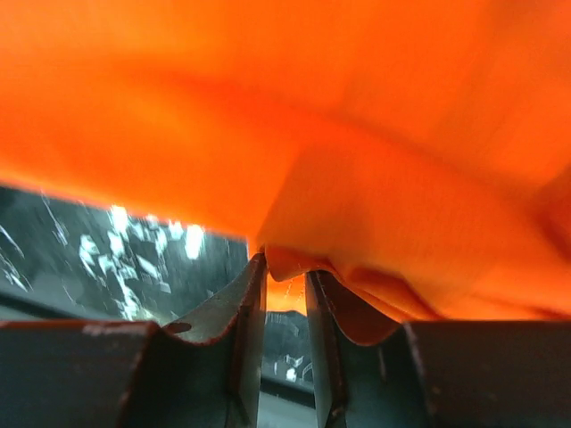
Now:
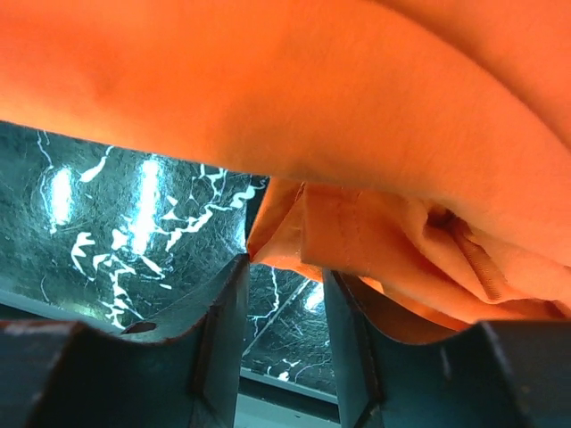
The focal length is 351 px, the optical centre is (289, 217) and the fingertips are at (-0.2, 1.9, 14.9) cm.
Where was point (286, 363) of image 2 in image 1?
[293, 360]
